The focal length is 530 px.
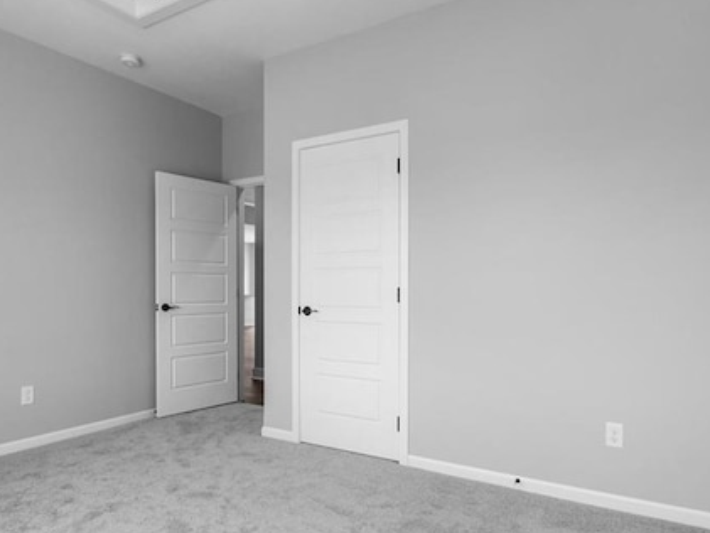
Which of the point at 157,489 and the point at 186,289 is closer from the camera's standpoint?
the point at 157,489

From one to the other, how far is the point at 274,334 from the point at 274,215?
88 cm

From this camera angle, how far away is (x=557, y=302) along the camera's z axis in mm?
2816

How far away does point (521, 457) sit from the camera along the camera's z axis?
2.89 meters

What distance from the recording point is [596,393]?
270cm

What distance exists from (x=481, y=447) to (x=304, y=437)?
4.24 feet

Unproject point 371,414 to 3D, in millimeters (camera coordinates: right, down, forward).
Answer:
(107, 972, 3435)

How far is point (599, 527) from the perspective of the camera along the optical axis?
94.7 inches

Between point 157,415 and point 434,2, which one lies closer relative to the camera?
point 434,2

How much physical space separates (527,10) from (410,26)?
2.32 ft

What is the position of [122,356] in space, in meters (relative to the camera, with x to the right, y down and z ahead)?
(-1.88, 0.73, 4.19)

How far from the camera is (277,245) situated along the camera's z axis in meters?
3.86

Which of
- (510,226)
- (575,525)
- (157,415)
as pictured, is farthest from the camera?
(157,415)

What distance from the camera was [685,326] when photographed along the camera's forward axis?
251 cm

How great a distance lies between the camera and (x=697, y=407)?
247 centimetres

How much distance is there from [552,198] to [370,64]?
148cm

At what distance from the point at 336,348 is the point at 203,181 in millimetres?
2199

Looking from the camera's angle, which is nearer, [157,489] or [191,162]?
[157,489]

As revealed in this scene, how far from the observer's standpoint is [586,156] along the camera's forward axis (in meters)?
2.78

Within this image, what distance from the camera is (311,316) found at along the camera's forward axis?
3710 millimetres

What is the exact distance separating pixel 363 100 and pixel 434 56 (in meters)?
0.52

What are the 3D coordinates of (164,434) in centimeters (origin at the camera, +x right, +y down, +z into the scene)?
(-142, 125, 385)

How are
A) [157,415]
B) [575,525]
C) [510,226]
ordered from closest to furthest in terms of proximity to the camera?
[575,525] < [510,226] < [157,415]
